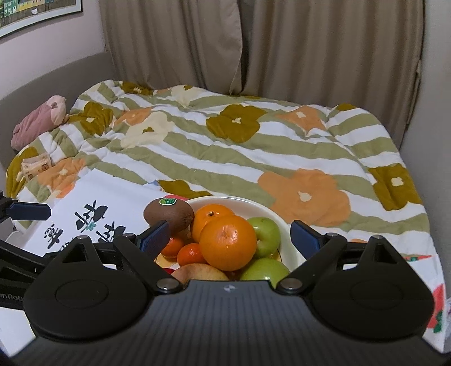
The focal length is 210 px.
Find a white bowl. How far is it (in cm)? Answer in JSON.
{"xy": [246, 209], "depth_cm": 29.5}
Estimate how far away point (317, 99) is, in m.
1.11
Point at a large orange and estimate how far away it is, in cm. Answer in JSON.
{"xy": [227, 243], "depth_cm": 19.6}
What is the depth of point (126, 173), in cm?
71.2
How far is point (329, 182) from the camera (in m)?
0.60
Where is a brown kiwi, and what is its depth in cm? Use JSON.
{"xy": [176, 211], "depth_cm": 23.8}
